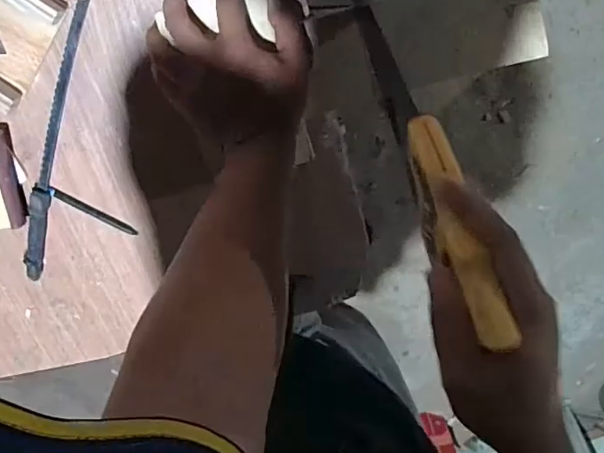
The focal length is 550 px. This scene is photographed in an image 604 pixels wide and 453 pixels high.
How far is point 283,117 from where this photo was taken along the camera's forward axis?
40.7 centimetres

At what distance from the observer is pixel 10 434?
7.43 inches

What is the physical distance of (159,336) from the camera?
26.7 centimetres

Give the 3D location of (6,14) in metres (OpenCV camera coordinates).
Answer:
(-0.285, -0.200, 0.439)

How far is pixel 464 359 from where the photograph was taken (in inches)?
10.48

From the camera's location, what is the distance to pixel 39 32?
0.452 meters

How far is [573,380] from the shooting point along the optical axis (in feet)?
5.777

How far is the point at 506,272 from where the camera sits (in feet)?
0.870

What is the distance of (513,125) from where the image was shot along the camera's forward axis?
133.7 cm

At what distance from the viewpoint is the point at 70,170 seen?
520mm
